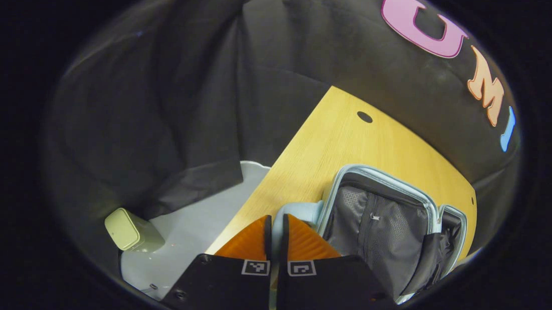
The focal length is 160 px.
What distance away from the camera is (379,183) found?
184 millimetres

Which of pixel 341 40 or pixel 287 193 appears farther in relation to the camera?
pixel 341 40

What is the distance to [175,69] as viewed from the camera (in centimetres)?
33.2

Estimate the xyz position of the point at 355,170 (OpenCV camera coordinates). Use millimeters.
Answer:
(99, 22, 183)

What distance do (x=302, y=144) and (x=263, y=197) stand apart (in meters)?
0.134

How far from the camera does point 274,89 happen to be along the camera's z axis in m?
0.575

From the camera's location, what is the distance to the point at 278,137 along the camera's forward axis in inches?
30.89

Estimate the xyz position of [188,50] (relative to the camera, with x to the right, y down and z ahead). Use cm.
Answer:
(-25.6, -33.8, 31.4)

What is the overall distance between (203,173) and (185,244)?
453 millimetres

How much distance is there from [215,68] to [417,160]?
0.716 m

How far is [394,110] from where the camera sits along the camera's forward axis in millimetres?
432

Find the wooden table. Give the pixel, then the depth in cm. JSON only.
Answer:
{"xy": [341, 140], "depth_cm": 31.4}

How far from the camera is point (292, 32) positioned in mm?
367

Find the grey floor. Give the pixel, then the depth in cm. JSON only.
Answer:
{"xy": [195, 230], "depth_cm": 67.0}

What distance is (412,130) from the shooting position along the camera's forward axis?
437 millimetres

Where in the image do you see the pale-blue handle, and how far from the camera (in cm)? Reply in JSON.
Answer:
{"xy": [296, 210], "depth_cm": 15.5}

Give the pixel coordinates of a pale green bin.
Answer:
(128,227)

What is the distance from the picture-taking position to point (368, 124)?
0.384m

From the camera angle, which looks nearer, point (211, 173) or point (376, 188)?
point (376, 188)

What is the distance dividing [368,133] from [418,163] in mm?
200

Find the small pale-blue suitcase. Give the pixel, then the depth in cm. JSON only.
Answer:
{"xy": [385, 181], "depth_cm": 17.9}

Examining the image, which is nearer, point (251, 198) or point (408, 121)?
point (251, 198)
